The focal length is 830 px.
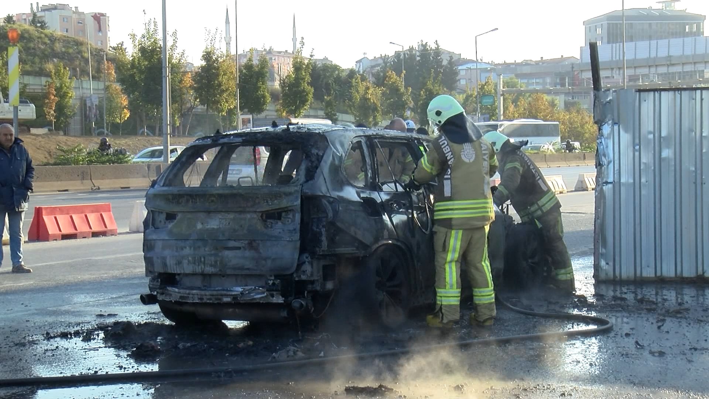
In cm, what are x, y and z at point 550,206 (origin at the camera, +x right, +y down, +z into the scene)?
(195, 7, 830)

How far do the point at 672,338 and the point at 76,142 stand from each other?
161 feet

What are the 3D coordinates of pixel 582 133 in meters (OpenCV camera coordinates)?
(21.31, -6.15, 77.81)

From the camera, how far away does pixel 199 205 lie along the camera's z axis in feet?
19.4

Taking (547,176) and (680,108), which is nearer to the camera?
(680,108)

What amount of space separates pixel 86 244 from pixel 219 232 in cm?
766

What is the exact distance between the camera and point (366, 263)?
595 cm

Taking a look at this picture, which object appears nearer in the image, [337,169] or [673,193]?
[337,169]

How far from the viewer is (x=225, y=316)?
5957 mm

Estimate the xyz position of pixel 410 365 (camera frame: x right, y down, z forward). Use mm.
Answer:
(362, 1072, 5398)

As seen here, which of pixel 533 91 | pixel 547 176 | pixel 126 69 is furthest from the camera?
pixel 533 91

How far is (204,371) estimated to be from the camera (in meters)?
5.17

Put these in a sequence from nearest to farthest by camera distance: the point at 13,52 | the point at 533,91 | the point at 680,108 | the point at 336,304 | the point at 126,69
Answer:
the point at 336,304
the point at 680,108
the point at 13,52
the point at 126,69
the point at 533,91

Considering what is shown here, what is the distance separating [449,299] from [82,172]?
22351mm

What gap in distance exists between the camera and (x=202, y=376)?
5.16 metres

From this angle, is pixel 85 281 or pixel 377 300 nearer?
pixel 377 300

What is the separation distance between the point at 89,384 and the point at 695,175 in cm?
648

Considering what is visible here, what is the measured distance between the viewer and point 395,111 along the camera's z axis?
59.5 metres

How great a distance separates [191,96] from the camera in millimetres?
61469

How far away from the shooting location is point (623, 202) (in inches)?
343

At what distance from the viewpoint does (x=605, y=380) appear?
16.6ft

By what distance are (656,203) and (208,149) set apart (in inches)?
192

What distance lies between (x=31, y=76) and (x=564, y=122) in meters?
50.1
